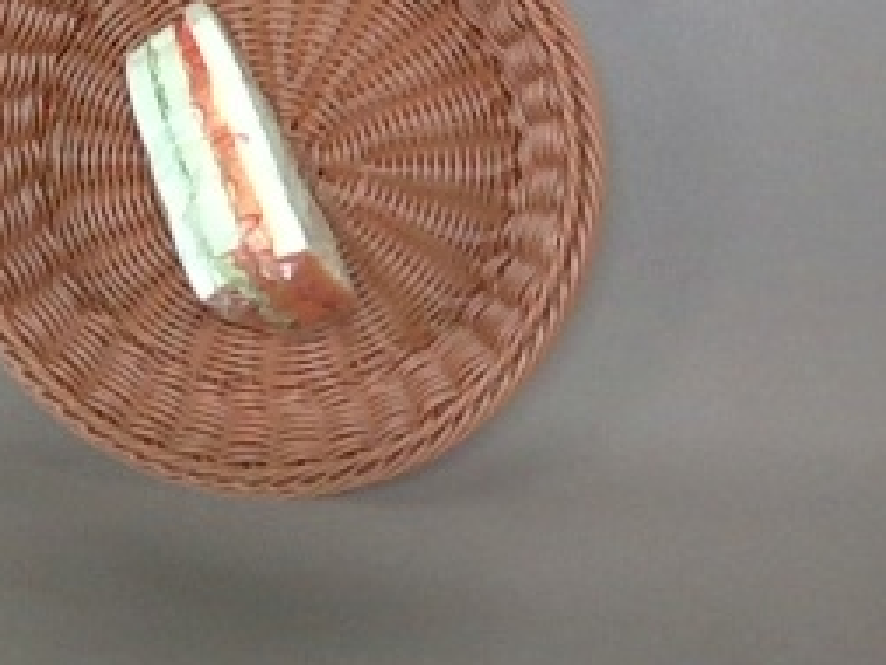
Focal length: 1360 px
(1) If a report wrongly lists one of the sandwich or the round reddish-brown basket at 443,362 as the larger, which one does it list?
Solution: the sandwich
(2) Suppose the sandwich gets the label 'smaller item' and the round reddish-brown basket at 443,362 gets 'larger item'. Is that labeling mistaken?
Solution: no
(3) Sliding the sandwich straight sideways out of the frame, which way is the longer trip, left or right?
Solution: right
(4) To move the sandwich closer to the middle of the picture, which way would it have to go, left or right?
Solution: right
